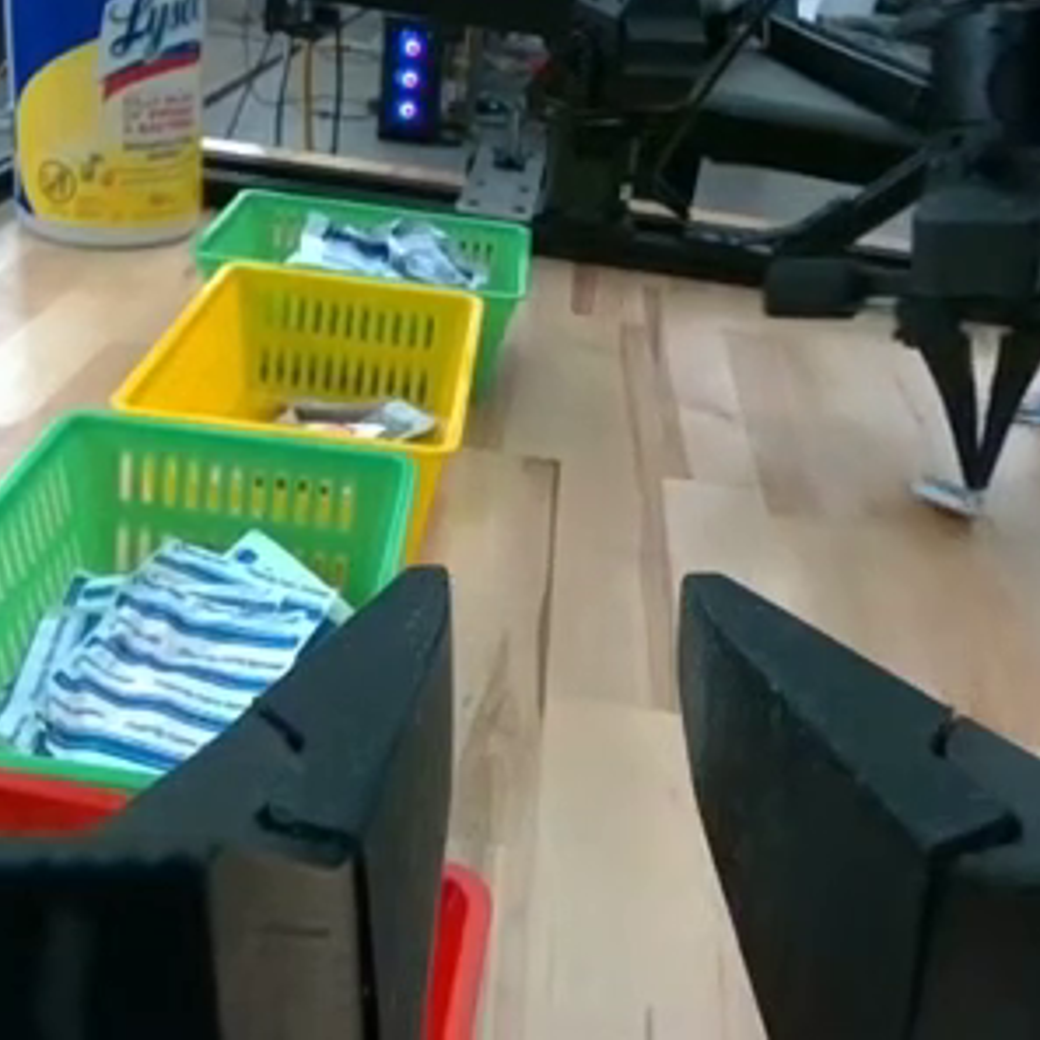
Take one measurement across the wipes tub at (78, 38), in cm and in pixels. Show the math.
Actual size ≈ 10.4 cm
Opposite edges: (8, 38), (201, 38)
Size in the image = 201 - 8 = 193 px
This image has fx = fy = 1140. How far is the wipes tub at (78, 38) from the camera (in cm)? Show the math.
Distance from the camera = focal length · actual size / size in the image = 1140 · 10.4 / 193 = 61.4 cm
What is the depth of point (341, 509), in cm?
36.9
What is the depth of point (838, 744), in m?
0.071
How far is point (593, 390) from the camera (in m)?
0.569
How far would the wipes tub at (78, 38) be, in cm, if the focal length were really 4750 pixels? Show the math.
Distance from the camera = focal length · actual size / size in the image = 4750 · 10.4 / 193 = 256.0 cm
